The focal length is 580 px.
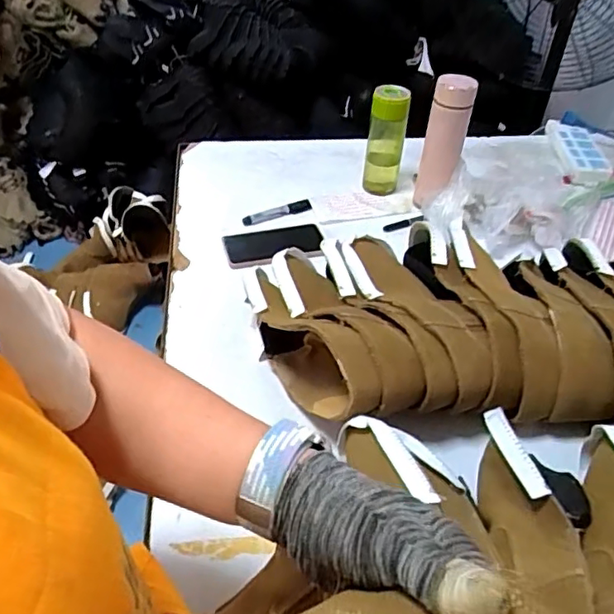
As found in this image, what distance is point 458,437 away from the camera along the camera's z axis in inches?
27.21

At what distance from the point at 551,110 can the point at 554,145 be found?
54.6cm

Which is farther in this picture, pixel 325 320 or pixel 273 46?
pixel 273 46

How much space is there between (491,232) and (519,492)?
512 mm

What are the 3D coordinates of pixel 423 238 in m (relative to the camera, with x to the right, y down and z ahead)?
(0.162, -0.096, 0.806)

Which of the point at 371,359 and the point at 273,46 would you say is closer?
the point at 371,359

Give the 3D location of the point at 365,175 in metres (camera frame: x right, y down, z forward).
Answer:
(0.114, -0.259, 1.122)

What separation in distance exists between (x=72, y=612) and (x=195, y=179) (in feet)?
3.21

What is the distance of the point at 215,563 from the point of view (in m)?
0.57

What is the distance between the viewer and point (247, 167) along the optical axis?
116.7 centimetres

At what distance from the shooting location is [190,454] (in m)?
0.33

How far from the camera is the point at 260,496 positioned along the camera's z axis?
1.062ft

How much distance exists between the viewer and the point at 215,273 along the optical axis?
2.916 ft

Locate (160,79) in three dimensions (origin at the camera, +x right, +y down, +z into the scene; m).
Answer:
(-0.524, -0.813, 2.009)

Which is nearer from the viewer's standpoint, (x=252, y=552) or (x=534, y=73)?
(x=252, y=552)

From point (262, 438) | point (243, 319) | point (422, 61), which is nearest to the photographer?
point (262, 438)

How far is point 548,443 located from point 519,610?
0.50 m

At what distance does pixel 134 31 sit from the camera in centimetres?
204.7

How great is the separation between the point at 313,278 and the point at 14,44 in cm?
196.4

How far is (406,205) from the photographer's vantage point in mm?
1067

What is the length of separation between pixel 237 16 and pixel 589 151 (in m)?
1.33

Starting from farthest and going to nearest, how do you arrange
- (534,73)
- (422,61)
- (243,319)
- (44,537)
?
(422,61), (534,73), (243,319), (44,537)

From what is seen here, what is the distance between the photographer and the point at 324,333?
2.037 ft
